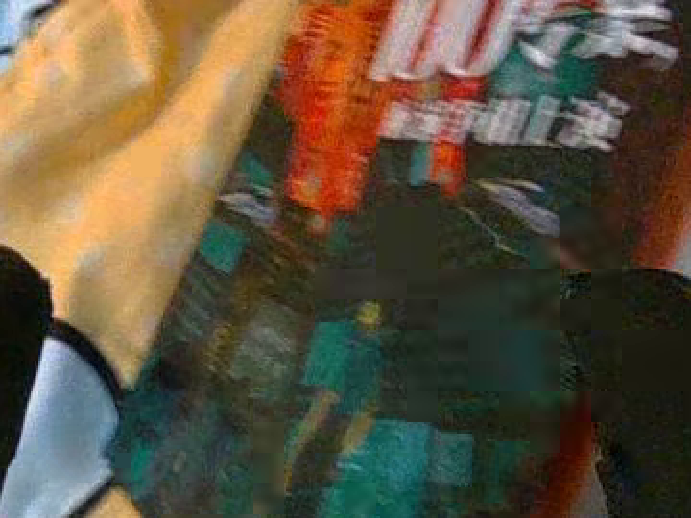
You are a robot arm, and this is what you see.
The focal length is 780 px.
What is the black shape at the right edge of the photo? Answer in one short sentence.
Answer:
It looks like one of the gripper's fingers.
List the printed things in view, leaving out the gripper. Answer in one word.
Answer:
Book
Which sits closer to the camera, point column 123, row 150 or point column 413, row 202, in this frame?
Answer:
point column 413, row 202
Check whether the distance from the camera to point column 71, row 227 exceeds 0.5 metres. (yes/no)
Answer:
no
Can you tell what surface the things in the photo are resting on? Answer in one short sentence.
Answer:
No, the view is too close and blurry to tell what surface they are on.
